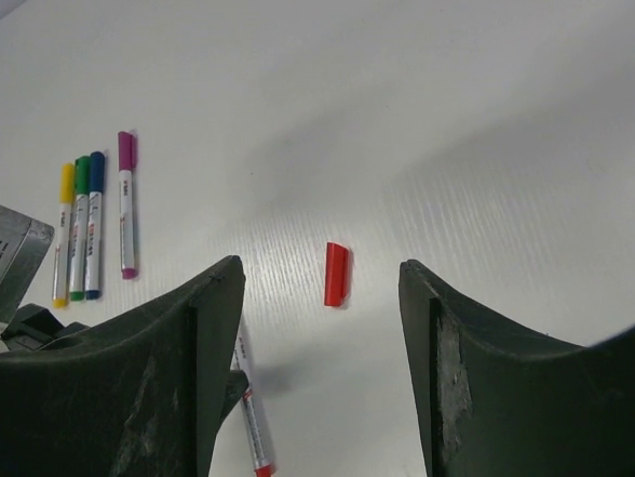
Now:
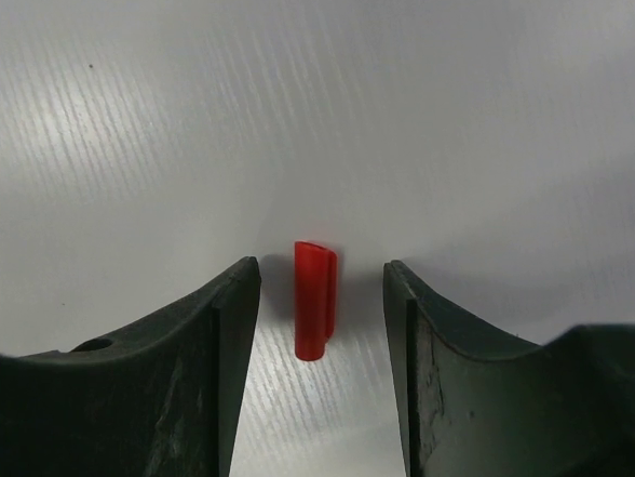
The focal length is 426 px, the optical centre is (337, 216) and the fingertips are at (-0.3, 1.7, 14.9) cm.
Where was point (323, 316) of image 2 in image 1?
[339, 285]
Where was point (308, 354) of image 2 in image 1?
[330, 302]
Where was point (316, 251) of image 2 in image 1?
[337, 248]
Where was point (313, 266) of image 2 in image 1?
[335, 256]
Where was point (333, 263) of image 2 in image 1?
[347, 256]
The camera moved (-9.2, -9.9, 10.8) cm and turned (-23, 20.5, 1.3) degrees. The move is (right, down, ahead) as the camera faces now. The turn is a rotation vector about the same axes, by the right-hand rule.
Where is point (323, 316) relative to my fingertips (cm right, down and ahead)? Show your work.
Same point in image 1: (339, 285)
Lens distortion: small
With the camera's turn undone = (339, 285) rotated by (23, -20.5, -1.3) degrees = (176, 110)
Parallax in y = 110 − 316 = -206 px
Pixels from centre = 110 − 216 = -106 px
Depth = (focal length × move down − pixels from centre × move ahead) / parallax = (426 × (-9.9) − (-106) × 10.8) / (-206) = (-4217.4 − (-1144.8)) / (-206) = -3072.6 / (-206) = 14.9 cm
Right of the camera = (x − centre x) × depth / focal length = (323 − 337) × 14.9 / 426 = -0.5 cm
Down from the camera = (y − centre y) × depth / focal length = (316 − 216) × 14.9 / 426 = 3.5 cm
Offset = (right, down, depth) − fingertips = (-0.5, 3.5, 14.9) − (-0.3, 1.7, 14.9) = (-0.2, 1.8, 0.0) cm
Would closing now pinch that exact spot? maybe
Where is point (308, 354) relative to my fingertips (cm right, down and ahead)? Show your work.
Same point in image 1: (330, 302)
Lens distortion: small
With the camera's turn undone = (330, 302) rotated by (23, -20.5, -1.3) degrees = (168, 129)
Parallax in y = 129 − 354 = -225 px
Pixels from centre = 129 − 216 = -87 px
Depth = (focal length × move down − pixels from centre × move ahead) / parallax = (426 × (-9.9) − (-87) × 10.8) / (-225) = (-4217.4 − (-939.6)) / (-225) = -3277.8 / (-225) = 14.6 cm
Right of the camera = (x − centre x) × depth / focal length = (308 − 337) × 14.6 / 426 = -1.0 cm
Down from the camera = (y − centre y) × depth / focal length = (354 − 216) × 14.6 / 426 = 4.7 cm
Offset = (right, down, depth) − fingertips = (-1.0, 4.7, 14.6) − (-0.3, 1.7, 14.9) = (-0.7, 3.0, -0.3) cm
Would closing now pinch that exact spot? maybe
